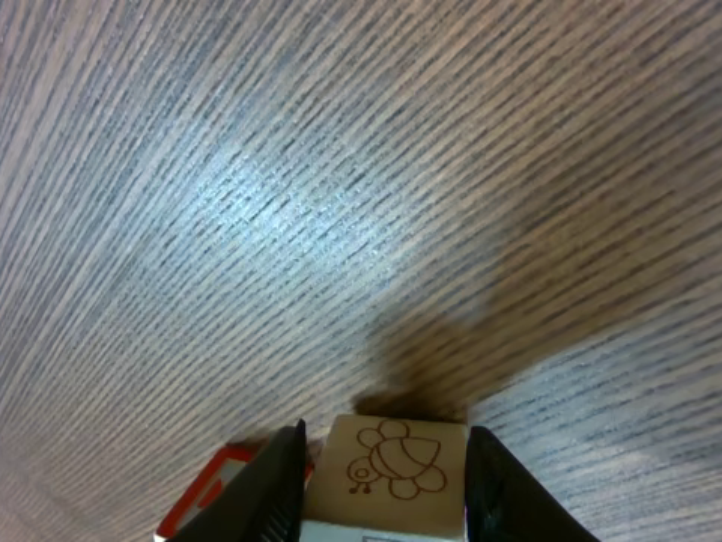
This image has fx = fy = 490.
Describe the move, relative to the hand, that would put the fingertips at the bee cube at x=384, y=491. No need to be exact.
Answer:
0 mm right; 6 mm down; 5 mm back
